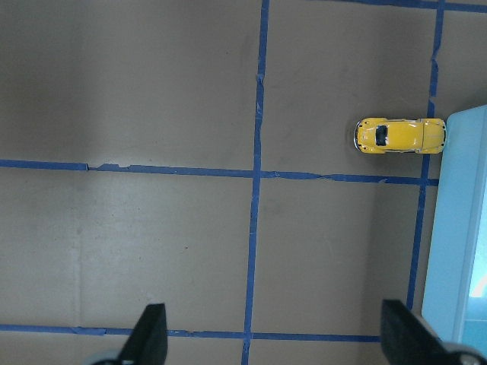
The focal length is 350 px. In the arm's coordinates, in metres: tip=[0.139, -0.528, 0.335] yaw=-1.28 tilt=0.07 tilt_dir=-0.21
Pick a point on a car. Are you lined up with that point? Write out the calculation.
Car: at (377, 134)
Going straight down, the gripper lands at: (247, 210)
Gap right in the picture ≈ 0.172 m
Gap up in the picture ≈ 0.100 m
Picture right, in the arm's axes = (cos(yaw), sin(yaw)) = (cos(-1.28), sin(-1.28)) = (0.287, -0.958)
Picture up, in the arm's axes = (-sin(yaw), cos(yaw)) = (0.958, 0.287)
Move = gap right * picture right + gap up * picture up = 0.172 * (0.287, -0.958) + 0.100 * (0.958, 0.287) = (0.145, -0.136) m
Goal = tip + move = (0.139, -0.528) + (0.145, -0.136) = (0.284, -0.664) m
Distance to move = sqrt(0.145^2 + (-0.136)^2) = 0.199 m
Lined up (within 0.02 m)? 0.199 >= 0.02, so no
